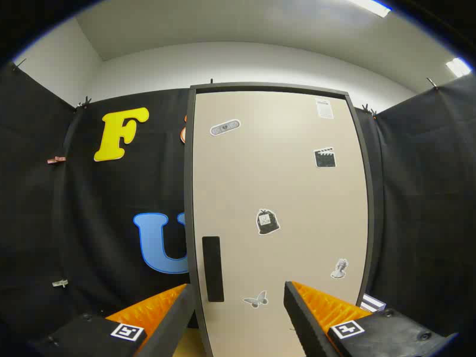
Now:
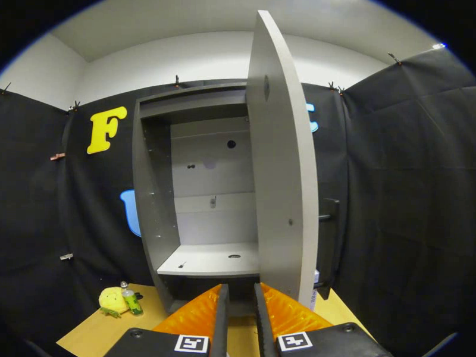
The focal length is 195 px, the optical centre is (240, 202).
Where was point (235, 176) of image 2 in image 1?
hidden
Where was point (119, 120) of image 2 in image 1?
[139, 123]
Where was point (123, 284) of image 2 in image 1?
hidden
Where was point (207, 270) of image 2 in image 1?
hidden
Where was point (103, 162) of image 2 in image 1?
[113, 174]
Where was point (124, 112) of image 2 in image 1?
[145, 114]
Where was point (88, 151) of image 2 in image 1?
[96, 158]
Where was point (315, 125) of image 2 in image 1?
hidden
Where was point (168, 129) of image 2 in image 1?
hidden
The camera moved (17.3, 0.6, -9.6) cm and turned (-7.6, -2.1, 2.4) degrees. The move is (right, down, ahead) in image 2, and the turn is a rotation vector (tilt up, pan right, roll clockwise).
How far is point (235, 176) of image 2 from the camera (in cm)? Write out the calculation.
Same point in image 1: hidden, so can't triangulate
Depth by eye ≈ 79.0 cm
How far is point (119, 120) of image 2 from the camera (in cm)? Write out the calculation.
Same point in image 1: (139, 123)
Lens distortion: too large to triangulate
Depth by eye ≈ 79.0 cm
